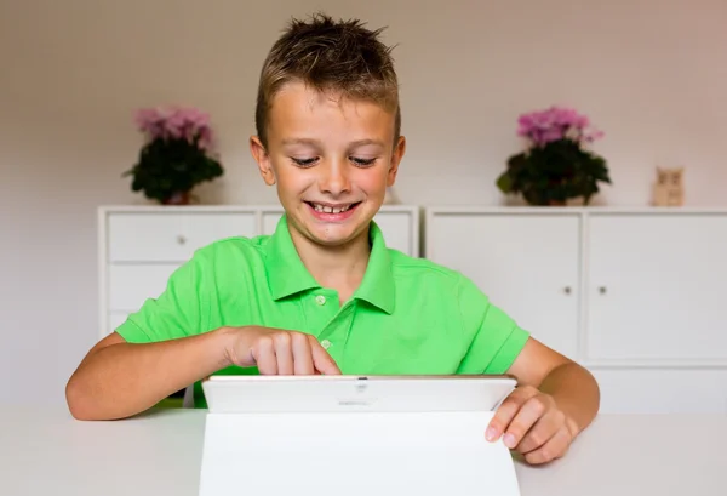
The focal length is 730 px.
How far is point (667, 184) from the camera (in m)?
2.965
